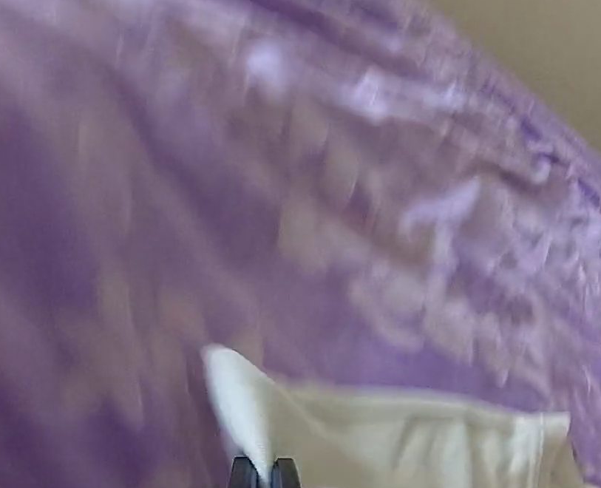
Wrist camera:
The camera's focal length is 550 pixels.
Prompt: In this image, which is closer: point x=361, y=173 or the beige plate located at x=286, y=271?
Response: Not visible

Prompt: Which one is farther, camera-wise: point x=4, y=325 or point x=108, y=370?
Response: Point x=108, y=370

Prompt: Let me know the depth of the purple bedspread located at x=46, y=178. No need to be exact.
Response: 17 centimeters

